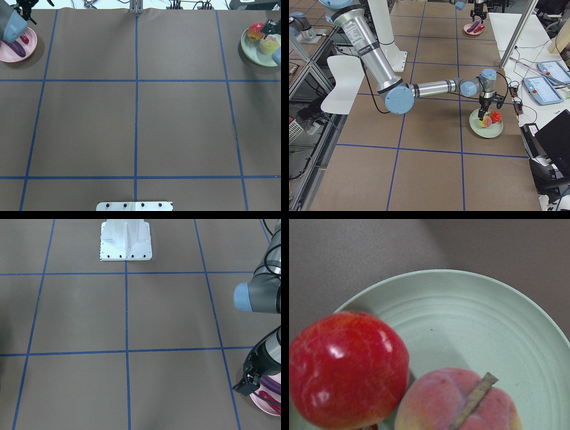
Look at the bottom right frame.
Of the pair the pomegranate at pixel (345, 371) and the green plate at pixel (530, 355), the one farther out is the green plate.
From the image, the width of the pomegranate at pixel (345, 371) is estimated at eight centimetres.
